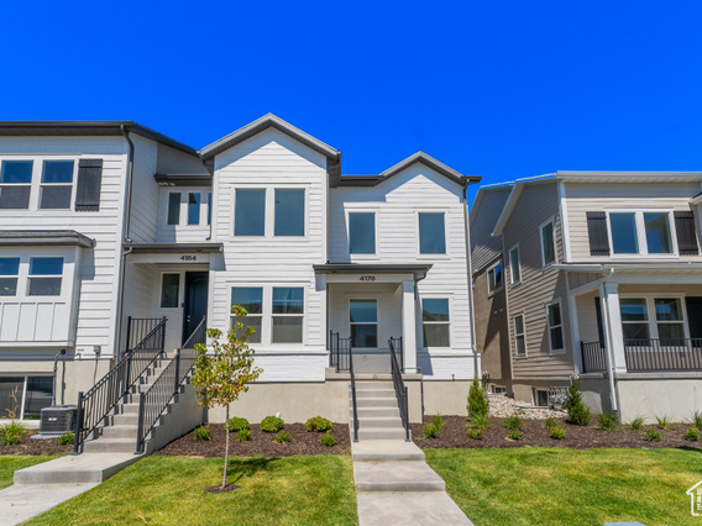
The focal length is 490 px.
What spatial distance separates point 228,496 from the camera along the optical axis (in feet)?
21.8

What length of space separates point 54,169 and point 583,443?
14482 millimetres

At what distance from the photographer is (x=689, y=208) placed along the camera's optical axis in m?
15.6

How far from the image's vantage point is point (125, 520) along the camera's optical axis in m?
5.83

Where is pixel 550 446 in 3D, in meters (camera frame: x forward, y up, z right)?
(9.63, -3.59, 3.90)

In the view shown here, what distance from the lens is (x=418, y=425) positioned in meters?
11.8

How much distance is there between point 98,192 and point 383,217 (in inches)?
327

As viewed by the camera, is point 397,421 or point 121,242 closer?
point 397,421

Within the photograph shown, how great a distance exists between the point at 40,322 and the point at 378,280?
8668 mm

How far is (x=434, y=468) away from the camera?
26.5 ft

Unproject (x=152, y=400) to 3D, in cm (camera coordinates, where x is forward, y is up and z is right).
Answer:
(967, -275, -397)

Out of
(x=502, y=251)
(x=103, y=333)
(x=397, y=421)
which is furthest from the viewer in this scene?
(x=502, y=251)

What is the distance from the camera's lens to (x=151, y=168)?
14762 mm

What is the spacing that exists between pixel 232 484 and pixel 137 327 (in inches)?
291

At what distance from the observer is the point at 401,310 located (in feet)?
49.0

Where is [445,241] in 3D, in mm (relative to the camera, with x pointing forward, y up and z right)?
(15526, 685, 2990)

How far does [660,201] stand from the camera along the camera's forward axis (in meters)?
15.7

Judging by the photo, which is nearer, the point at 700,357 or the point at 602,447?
the point at 602,447

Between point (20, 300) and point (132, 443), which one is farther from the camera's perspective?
point (20, 300)

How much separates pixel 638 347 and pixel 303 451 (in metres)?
10.6

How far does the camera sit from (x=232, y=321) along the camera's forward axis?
1294cm

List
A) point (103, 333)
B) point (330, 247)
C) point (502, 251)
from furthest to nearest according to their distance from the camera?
1. point (502, 251)
2. point (330, 247)
3. point (103, 333)

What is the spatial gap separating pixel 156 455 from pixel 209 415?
10.1ft
